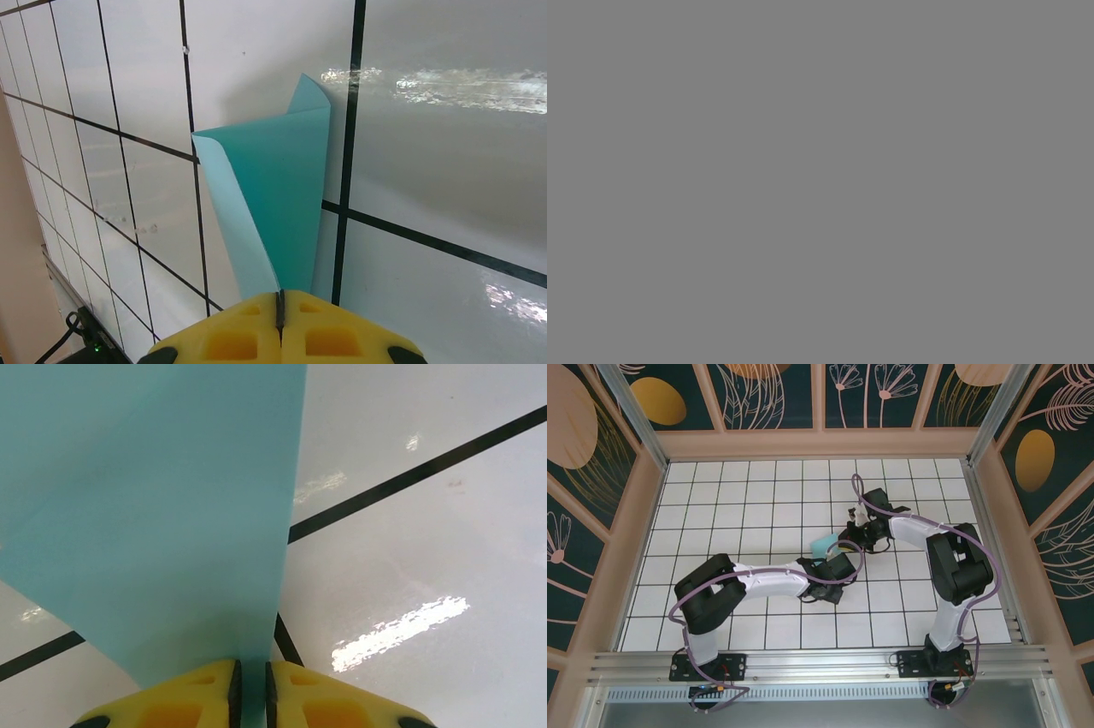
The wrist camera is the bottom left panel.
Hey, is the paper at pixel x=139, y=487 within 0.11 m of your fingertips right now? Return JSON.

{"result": true}

